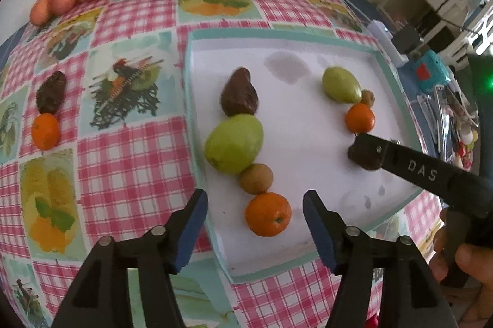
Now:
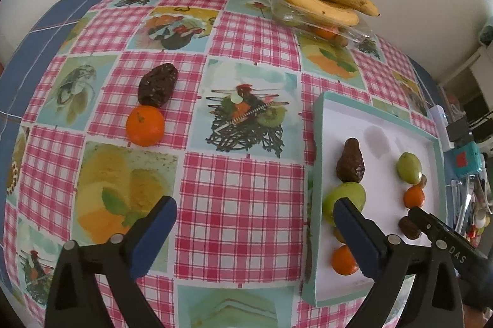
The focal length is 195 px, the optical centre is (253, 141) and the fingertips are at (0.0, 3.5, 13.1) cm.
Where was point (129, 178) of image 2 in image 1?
[47, 182]
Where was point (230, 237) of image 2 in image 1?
[124, 212]
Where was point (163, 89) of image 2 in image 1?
[51, 95]
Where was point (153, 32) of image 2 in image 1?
[51, 50]
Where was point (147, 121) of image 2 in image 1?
[41, 127]
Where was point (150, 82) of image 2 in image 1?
[41, 94]
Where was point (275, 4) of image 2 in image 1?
out of view
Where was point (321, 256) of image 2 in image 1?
[230, 216]
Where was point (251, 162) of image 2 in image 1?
[128, 130]
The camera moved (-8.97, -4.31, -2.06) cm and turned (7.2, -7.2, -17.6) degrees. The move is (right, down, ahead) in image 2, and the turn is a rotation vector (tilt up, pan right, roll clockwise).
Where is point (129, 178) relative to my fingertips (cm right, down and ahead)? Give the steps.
Same point in image 1: (47, 182)
Lens distortion: too large to triangulate
Depth by eye ≈ 15.7 cm
Right of the camera ≈ -11.9 cm
Down from the camera ≈ 3.6 cm
From the fingertips = (right, down, depth) - fingertips = (-11.9, 3.6, 15.7) - (0.0, 3.5, 13.1) = (-11.9, 0.1, 2.6) cm
If I closed now, would that point be between the fingertips? no
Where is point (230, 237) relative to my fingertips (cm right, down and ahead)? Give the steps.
Same point in image 1: (124, 212)
Lens distortion: too large to triangulate
Depth by eye ≈ 16.1 cm
Right of the camera ≈ -2.1 cm
Down from the camera ≈ 8.8 cm
From the fingertips = (right, down, depth) - fingertips = (-2.1, 8.8, 16.1) - (0.0, 3.5, 13.1) = (-2.1, 5.3, 3.0) cm
If I closed now, would that point be between the fingertips? no
